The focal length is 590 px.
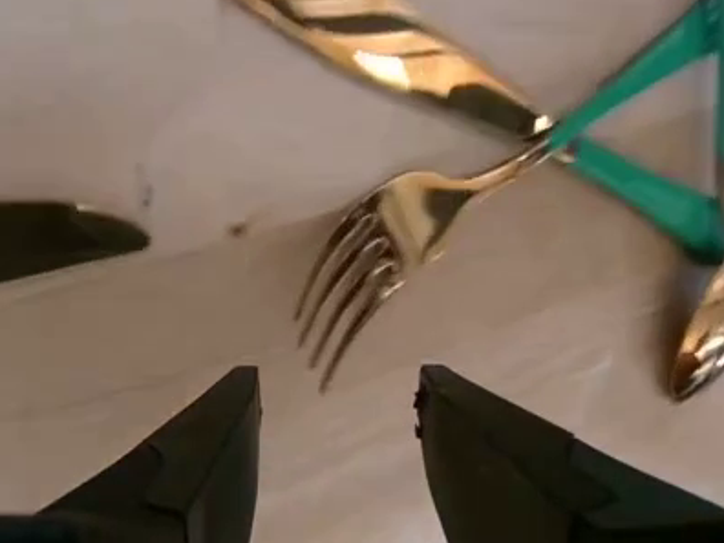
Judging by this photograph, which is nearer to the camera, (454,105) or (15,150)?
(15,150)

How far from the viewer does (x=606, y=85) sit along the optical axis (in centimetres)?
18.5

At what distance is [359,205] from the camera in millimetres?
150

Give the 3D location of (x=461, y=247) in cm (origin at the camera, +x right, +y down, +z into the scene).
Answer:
(2.7, -0.6, 17.0)

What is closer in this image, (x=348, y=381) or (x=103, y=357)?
(x=103, y=357)

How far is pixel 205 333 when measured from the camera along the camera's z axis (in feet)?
0.442

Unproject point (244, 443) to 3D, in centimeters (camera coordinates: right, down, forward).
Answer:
(-1.8, 2.6, 8.6)

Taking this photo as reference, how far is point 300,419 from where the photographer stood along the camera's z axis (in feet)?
0.503

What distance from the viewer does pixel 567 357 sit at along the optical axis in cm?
20.3

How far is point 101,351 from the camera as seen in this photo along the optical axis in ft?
0.402

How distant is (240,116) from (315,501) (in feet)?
0.339

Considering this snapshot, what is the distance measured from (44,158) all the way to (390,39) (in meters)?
0.084

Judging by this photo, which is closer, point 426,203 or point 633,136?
point 426,203

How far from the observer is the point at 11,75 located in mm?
105

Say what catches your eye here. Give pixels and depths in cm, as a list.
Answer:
- fork (393, 249): 15.8 cm

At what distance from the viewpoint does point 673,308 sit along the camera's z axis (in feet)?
0.745

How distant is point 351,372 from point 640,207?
0.367 feet

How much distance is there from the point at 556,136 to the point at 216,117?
0.099 metres
